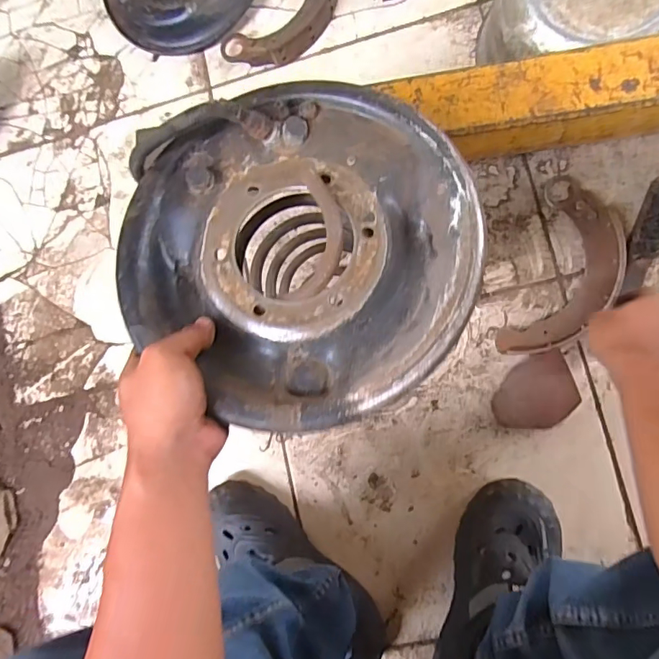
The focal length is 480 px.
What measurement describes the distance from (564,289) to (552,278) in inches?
0.83

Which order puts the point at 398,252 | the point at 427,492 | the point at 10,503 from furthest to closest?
1. the point at 10,503
2. the point at 427,492
3. the point at 398,252

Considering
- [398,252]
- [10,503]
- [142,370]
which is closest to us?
[142,370]

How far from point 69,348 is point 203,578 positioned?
0.555 meters

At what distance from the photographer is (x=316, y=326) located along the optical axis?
0.340 meters

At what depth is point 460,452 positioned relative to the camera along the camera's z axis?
0.612 meters

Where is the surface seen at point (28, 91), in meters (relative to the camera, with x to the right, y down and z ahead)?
(-0.476, -0.377, 0.755)

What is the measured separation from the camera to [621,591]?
38.2 centimetres

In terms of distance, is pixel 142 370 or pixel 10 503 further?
pixel 10 503

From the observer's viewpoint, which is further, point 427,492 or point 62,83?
point 62,83

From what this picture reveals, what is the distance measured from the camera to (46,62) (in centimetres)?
75.4

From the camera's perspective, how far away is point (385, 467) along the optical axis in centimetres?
62.4

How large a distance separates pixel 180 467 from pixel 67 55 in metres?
0.757

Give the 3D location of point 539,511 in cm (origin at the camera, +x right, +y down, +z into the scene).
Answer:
(24.2, 21.0, 55.1)

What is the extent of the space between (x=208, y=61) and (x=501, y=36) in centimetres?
41.1

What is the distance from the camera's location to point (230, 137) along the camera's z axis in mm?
392

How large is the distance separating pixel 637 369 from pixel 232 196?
34.8 cm

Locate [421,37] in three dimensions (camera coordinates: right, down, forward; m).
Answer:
(0.127, -0.403, 0.659)

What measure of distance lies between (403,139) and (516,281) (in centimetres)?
33.3

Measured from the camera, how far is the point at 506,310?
0.622 m

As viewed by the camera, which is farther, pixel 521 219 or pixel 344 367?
pixel 521 219

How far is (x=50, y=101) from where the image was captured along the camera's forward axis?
0.749m

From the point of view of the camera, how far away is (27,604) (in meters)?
0.687
